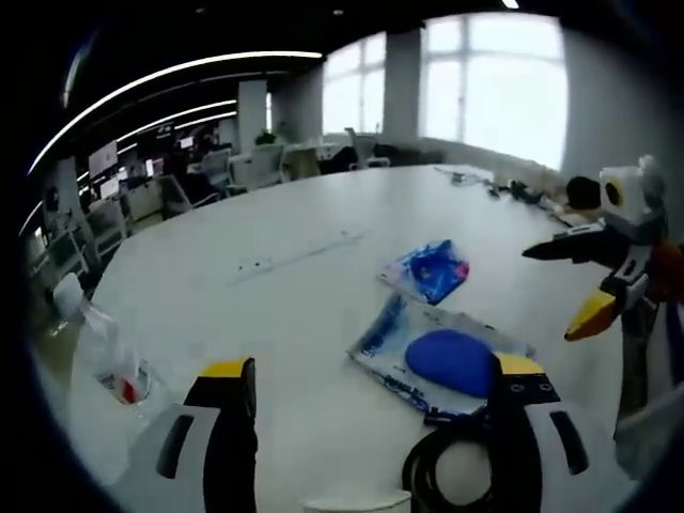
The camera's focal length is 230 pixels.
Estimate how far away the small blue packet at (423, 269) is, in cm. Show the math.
Real size ≈ 8.2 cm
Edges: (410, 253), (444, 296)
Size in the image = √((444 − 410)² + (296 − 253)²) = 55 px
Depth = focal length × real size / size in the image = 230 × 8.2 / 55 = 34.3 cm
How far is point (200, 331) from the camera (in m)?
0.238
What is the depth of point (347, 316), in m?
0.281
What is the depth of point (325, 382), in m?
0.203
